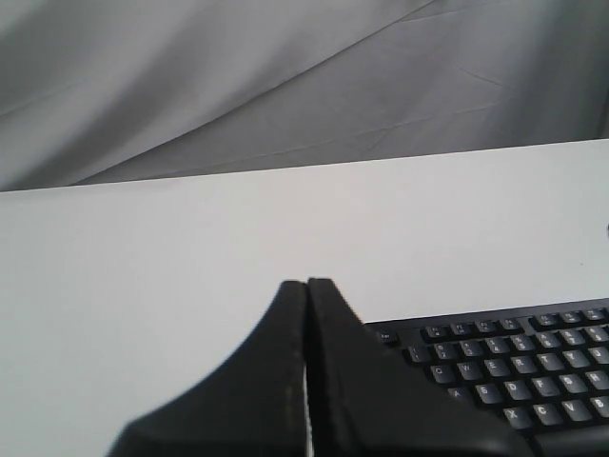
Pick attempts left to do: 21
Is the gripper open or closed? The gripper looks closed.
What's the range from the camera to the keyboard at pixel <514, 367>? Approx. 32.0 centimeters
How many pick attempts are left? 21 pick attempts
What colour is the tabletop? The tabletop is white.
At what distance from the camera does the surface at <481, 198> appear? Approx. 54.4 centimeters
How far away does the surface at <225, 289> sit from the point where this was shot? Approx. 43.2 centimeters
Of the surface at <485, 339> and the surface at <62, 34>, which sits deeper in the scene? The surface at <62, 34>
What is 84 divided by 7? 84 divided by 7 is 12.
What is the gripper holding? The gripper doesn't appear to be holding anything.
